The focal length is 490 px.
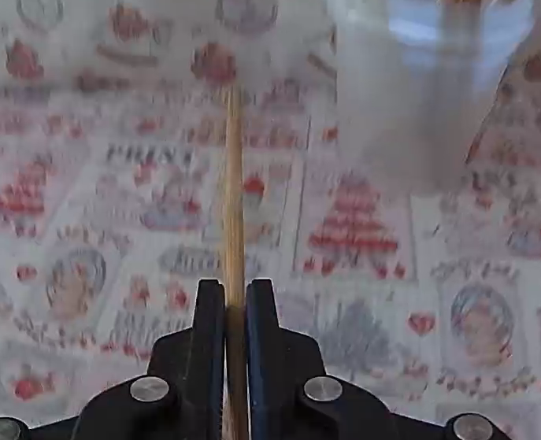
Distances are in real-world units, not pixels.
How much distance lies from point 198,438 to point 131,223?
0.537 ft

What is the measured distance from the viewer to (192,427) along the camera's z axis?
0.247 feet

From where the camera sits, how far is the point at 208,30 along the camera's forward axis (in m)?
0.268

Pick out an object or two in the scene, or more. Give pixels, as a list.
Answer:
- single wooden chopstick (234, 205)

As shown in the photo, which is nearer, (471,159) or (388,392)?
(388,392)

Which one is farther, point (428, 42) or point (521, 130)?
point (521, 130)

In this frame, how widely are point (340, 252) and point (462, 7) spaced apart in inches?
4.46

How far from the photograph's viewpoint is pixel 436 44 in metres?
0.162

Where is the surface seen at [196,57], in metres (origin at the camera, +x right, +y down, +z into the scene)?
(-0.045, -0.099, 0.282)

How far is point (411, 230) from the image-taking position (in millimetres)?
217

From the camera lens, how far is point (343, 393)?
0.081 meters

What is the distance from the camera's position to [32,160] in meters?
0.258

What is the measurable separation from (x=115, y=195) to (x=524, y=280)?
0.201m

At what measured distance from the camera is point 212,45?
0.275 meters

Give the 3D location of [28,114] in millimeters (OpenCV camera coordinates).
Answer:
(-162, -68, 290)

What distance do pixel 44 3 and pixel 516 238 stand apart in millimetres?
297

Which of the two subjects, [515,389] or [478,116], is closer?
[515,389]

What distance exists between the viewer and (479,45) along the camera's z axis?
0.161m
